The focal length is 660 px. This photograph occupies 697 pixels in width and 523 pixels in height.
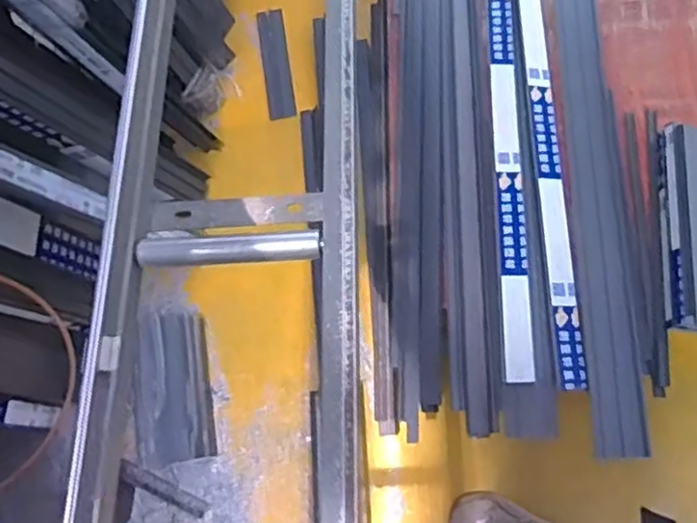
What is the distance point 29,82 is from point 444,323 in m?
0.931

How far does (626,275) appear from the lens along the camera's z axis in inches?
51.89

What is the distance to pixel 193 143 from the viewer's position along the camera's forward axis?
1736 millimetres

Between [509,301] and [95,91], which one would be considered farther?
[95,91]

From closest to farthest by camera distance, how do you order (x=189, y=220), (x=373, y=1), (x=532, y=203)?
1. (x=189, y=220)
2. (x=532, y=203)
3. (x=373, y=1)

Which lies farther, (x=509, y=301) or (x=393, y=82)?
(x=393, y=82)

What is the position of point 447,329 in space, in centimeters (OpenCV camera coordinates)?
(20.7, 13.8, 136.0)

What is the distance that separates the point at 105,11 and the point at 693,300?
1.351 meters

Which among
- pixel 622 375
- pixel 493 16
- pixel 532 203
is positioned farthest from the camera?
pixel 493 16

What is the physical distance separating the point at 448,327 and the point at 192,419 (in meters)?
0.593

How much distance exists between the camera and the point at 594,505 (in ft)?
4.524

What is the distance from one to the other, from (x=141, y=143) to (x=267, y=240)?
229 millimetres

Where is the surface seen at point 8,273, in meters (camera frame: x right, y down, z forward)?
(-0.644, 0.014, 1.381)

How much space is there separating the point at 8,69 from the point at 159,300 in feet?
2.078

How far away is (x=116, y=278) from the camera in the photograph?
85.8 centimetres

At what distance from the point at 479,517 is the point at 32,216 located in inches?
42.75

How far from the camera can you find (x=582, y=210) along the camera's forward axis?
54.18 inches

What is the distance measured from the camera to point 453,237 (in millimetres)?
1413

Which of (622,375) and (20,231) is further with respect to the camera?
(20,231)

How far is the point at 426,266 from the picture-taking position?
4.631 ft

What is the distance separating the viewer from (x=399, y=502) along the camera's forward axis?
1439mm

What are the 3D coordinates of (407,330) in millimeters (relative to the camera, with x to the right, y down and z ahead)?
(131, 144, 1414)

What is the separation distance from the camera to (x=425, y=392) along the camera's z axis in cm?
132.7
